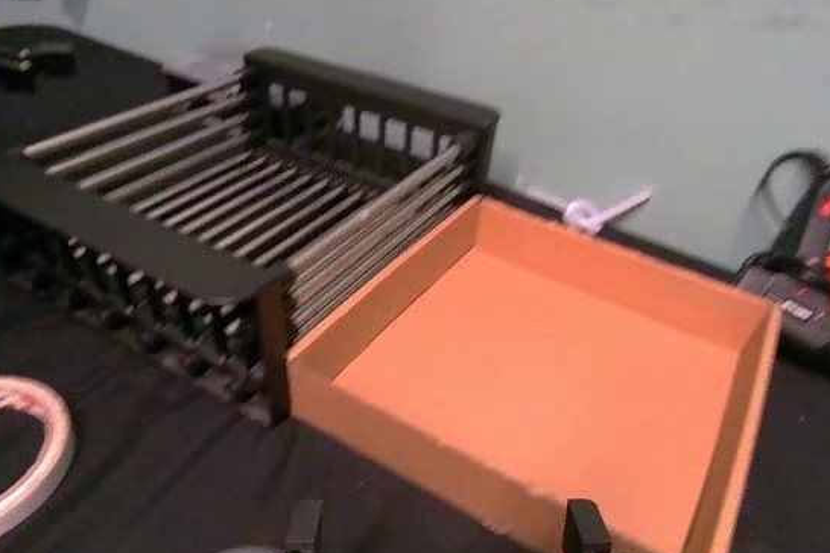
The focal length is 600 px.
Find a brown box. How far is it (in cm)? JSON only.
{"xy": [528, 366], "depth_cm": 34.3}
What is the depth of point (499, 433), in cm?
30.3
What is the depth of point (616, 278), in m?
0.385
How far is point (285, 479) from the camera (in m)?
0.275
